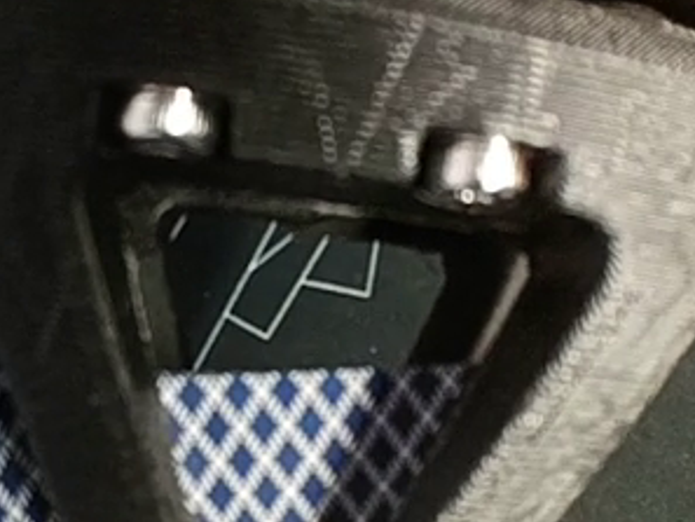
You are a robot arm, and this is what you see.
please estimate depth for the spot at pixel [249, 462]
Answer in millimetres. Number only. 67
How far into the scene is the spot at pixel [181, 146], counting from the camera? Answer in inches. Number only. 2.0
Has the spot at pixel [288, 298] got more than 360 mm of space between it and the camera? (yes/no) No
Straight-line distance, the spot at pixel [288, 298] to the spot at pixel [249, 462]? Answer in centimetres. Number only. 12.1
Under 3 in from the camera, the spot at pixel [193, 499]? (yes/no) Yes
